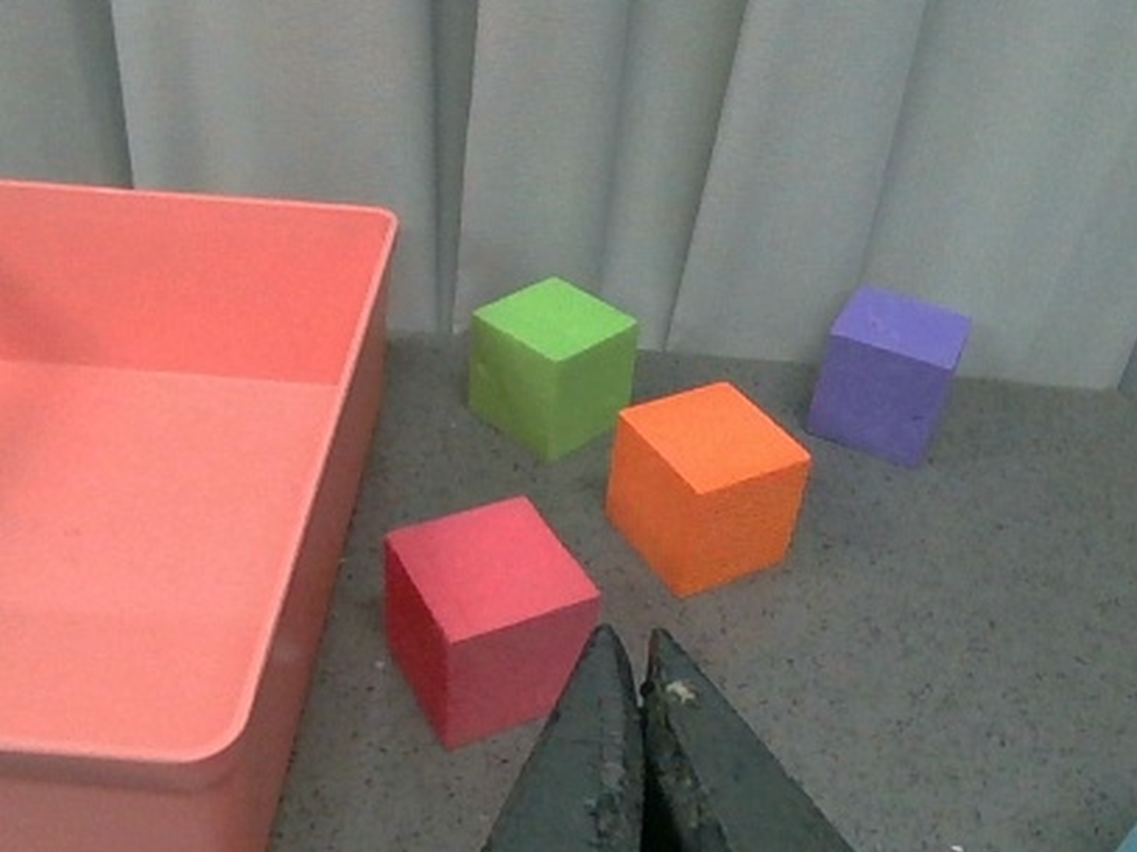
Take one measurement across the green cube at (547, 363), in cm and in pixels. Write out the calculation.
True size: about 8.2 cm
Opposite edges: (504, 429), (592, 296)
Size in the image = sqrt((592 - 504)^2 + (429 - 296)^2) = 159 px
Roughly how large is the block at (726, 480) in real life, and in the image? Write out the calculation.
True size: about 9.7 cm
Opposite edges: (611, 515), (812, 455)
Size in the image = sqrt((812 - 611)^2 + (515 - 455)^2) = 210 px
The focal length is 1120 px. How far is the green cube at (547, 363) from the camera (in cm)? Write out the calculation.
Depth = focal length * true size / size in the image = 1120 * 8.2 / 159 = 57.8 cm
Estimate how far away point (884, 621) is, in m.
0.48
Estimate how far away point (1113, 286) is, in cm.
61.3
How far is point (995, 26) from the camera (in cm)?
54.0
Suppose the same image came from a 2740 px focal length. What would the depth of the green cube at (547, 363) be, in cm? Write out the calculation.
Depth = focal length * true size / size in the image = 2740 * 8.2 / 159 = 141.3 cm
